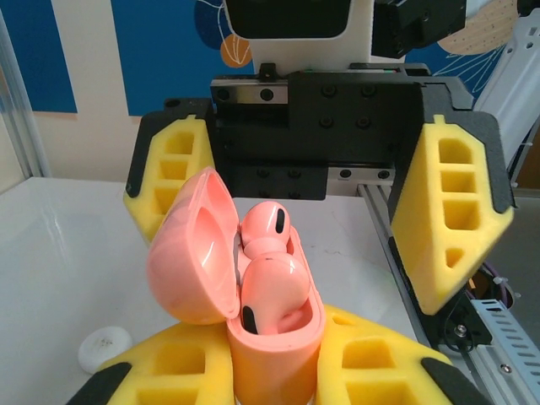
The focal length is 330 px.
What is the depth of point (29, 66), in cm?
65.9
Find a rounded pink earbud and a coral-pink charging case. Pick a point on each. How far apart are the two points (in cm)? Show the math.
Rounded pink earbud: at (276, 283), depth ~ 6.8 cm
Coral-pink charging case: at (190, 266), depth ~ 6.0 cm
Offset across the image ~ 1.7 cm
Depth offset = 6.8 - 6.0 = 0.8 cm
Straight-line distance = sqrt(offset across the image**2 + depth offset**2) = sqrt(1.7**2 + 0.8**2) = 1.9 cm
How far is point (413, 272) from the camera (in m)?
0.119
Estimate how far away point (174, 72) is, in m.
0.648
